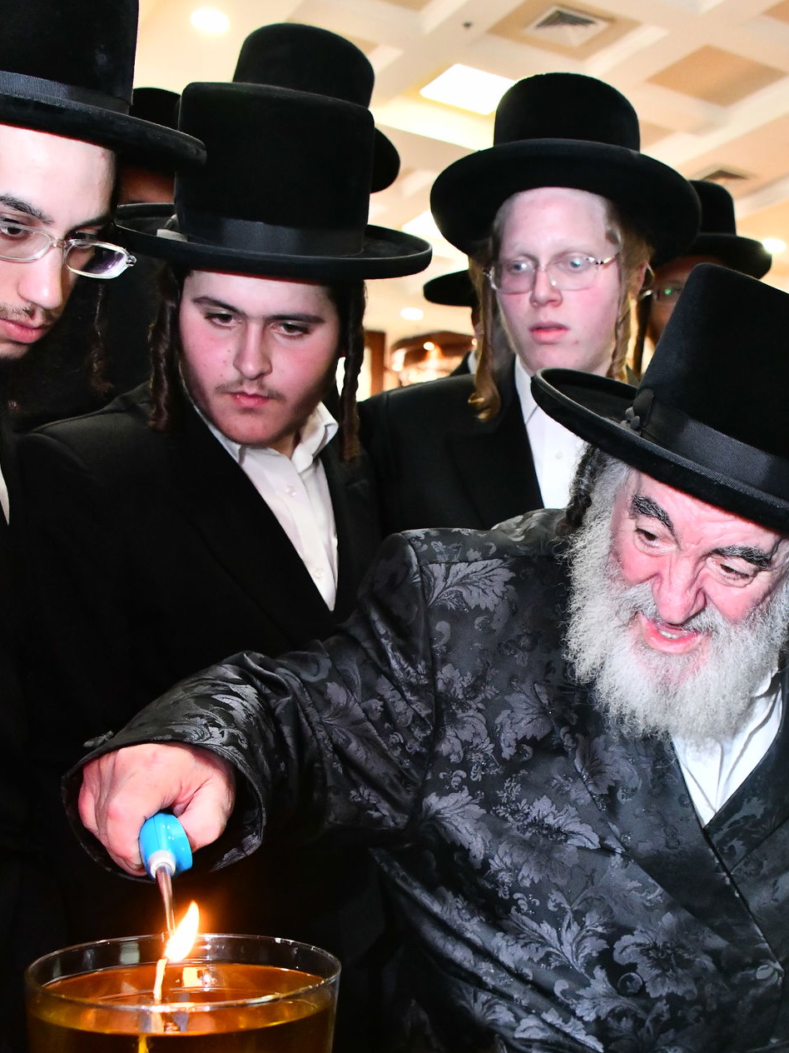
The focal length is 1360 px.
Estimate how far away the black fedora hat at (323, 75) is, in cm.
170.0
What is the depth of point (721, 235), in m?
2.33
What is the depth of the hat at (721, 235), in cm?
240.0
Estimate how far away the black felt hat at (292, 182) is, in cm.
128.0
